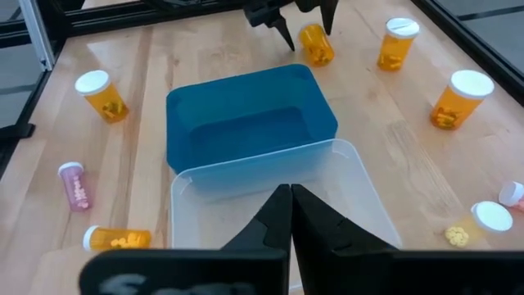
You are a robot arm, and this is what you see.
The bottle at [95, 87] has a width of 4.1cm.
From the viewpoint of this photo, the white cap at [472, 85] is 30.2cm away.
